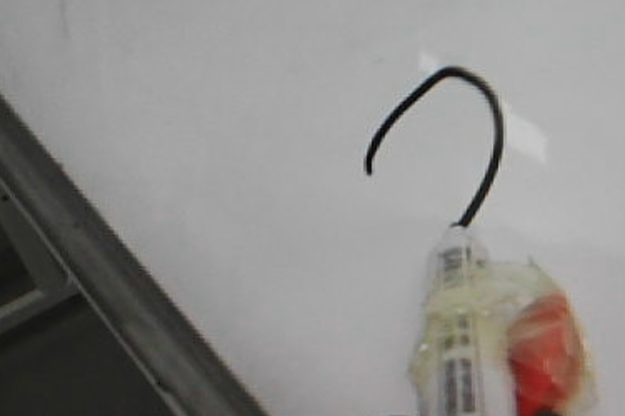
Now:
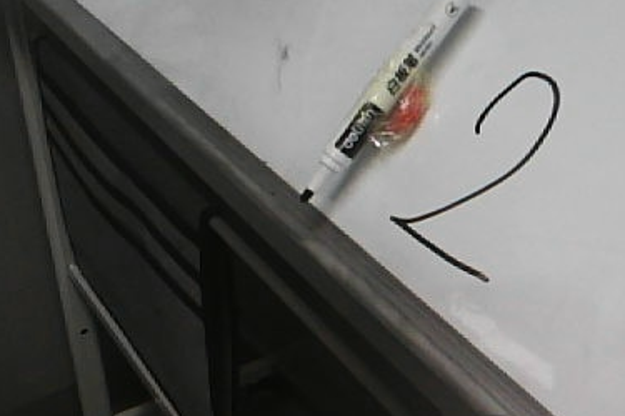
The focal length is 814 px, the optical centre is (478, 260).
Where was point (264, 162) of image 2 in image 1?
[60, 165]
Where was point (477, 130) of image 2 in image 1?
[365, 166]
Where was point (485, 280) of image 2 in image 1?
out of view
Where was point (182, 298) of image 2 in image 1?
hidden
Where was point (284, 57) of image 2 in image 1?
out of view
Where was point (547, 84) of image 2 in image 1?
[476, 94]
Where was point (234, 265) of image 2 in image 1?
hidden
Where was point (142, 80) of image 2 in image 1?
out of view
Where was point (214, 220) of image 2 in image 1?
hidden
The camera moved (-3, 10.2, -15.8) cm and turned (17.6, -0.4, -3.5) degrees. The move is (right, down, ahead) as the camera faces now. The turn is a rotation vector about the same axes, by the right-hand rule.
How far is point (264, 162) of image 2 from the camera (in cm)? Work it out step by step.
Match in image 1: (60, 165)
Lens distortion: small
Without the rotation = (60, 165) rotated by (-17.6, 0.4, 3.5) degrees = (63, 392)
Disparity in y = 392 − 162 = 230 px
Pixels from centre = 392 − 260 = 132 px
Depth = (focal length × move down − pixels from centre × move ahead) ÷ disparity = (814 × 10.2 − 132 × (-15.8)) ÷ 230 = (8302.8 − (-2085.6)) ÷ 230 = 10388.4 ÷ 230 = 45.2 cm
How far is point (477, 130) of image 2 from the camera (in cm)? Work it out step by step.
Match in image 1: (365, 166)
Lens distortion: small
Without the rotation = (365, 166) rotated by (-17.6, 0.4, 3.5) degrees = (368, 412)
Disparity in y = 412 − 130 = 282 px
Pixels from centre = 412 − 260 = 152 px
Depth = (focal length × move down − pixels from centre × move ahead) ÷ disparity = (814 × 10.2 − 152 × (-15.8)) ÷ 282 = (8302.8 − (-2401.6)) ÷ 282 = 10704.4 ÷ 282 = 38.0 cm
